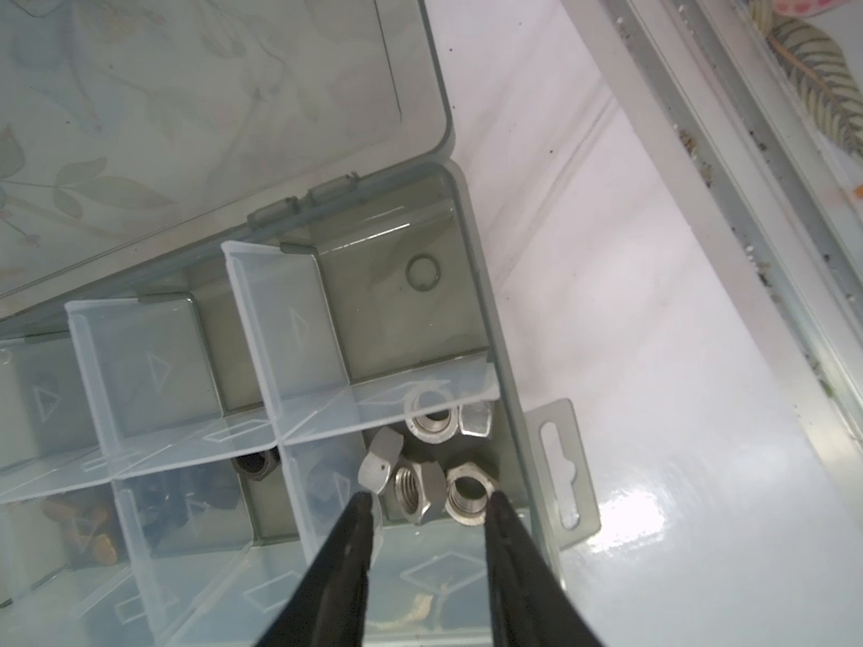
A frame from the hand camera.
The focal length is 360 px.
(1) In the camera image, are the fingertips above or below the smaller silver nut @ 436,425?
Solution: The fingertips appear below the smaller silver nut @ 436,425 in the camera image.
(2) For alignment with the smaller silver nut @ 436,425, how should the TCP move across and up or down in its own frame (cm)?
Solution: The gripper should go 0.3 centimeters right and 2.1 centimeters down.
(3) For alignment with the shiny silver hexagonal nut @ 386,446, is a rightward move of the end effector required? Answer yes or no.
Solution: No.
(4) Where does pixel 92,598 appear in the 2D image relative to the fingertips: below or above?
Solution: In the 2D image, pixel 92,598 is below the fingertips.
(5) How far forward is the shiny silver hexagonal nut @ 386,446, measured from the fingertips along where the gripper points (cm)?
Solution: Estimated 4.9 centimeters.
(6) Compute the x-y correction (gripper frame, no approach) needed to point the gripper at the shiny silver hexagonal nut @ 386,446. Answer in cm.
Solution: You'd move 1.8 centimeters left and 2.7 centimeters down.
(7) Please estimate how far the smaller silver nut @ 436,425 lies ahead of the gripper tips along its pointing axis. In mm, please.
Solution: I'd say 54 millimeters.
